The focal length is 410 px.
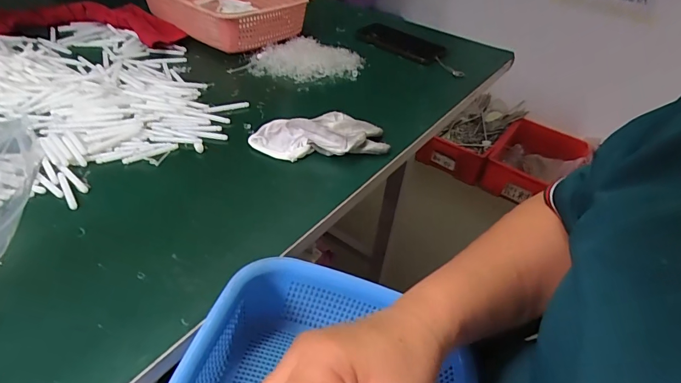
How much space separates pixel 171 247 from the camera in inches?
14.19

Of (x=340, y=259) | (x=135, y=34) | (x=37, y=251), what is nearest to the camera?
(x=37, y=251)

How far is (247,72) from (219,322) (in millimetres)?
415

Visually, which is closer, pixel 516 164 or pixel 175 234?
pixel 175 234

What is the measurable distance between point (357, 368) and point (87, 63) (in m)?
0.59

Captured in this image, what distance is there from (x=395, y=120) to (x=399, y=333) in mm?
517

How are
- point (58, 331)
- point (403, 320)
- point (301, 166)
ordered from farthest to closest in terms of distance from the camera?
point (301, 166), point (58, 331), point (403, 320)

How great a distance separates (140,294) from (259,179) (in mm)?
165

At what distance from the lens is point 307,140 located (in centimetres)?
46.6

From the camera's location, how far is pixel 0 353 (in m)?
0.28

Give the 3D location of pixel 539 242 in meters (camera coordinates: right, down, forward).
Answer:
(0.155, 0.040, 0.319)

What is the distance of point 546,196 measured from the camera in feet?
1.15

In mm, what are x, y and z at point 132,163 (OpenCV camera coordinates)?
(-221, -29, 435)

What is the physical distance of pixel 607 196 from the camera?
22.2cm

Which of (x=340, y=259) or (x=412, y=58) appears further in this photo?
(x=340, y=259)

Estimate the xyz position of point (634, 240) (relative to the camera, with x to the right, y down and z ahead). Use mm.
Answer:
(140, 23, 195)

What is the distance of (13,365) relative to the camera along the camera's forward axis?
27.4cm

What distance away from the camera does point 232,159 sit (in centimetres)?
46.2

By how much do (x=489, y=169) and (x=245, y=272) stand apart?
1.33m

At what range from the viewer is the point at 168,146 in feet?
1.51

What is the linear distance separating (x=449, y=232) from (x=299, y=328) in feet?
4.37

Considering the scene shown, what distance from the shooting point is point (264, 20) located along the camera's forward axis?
25.02 inches

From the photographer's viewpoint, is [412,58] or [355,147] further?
[412,58]
